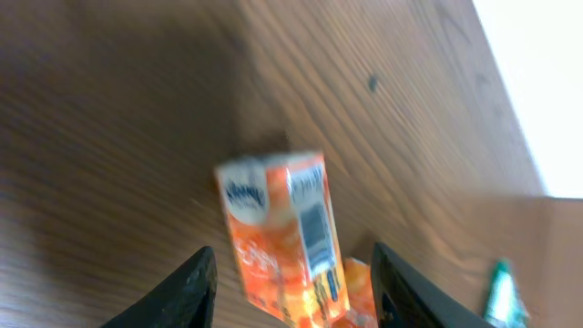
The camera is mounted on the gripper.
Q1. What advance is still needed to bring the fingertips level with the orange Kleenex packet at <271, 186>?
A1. 1.1 in.

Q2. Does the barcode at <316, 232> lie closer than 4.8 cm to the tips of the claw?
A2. Yes.

